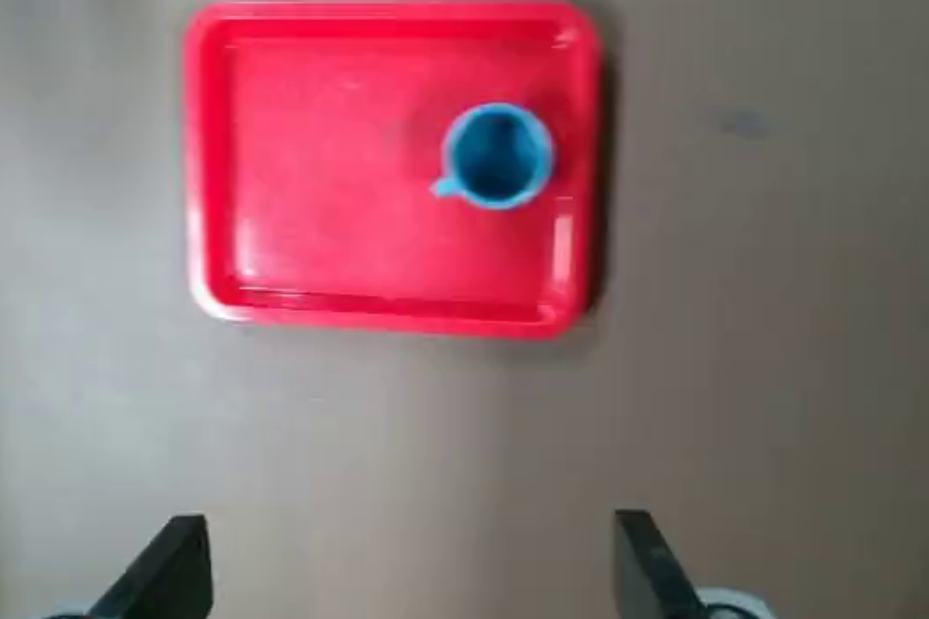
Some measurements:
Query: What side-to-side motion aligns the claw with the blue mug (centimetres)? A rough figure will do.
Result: 4 centimeters right
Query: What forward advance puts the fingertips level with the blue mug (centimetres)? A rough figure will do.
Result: about 41 centimeters
